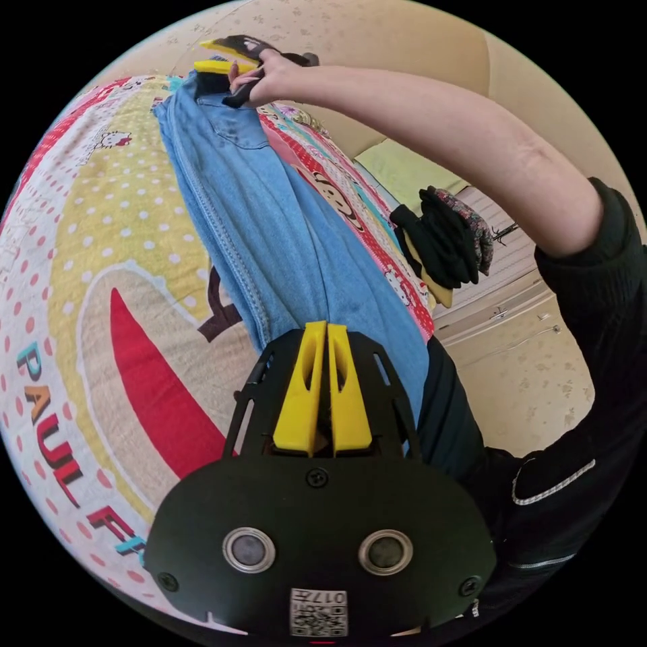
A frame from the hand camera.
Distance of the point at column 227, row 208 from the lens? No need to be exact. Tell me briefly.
0.16 m or so.
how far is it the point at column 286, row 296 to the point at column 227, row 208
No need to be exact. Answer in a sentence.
That's roughly 0.12 m.
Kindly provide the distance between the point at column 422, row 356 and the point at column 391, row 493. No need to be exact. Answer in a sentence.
My estimate is 0.34 m.
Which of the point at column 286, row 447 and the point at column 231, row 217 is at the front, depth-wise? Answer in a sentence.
The closer one is the point at column 286, row 447.
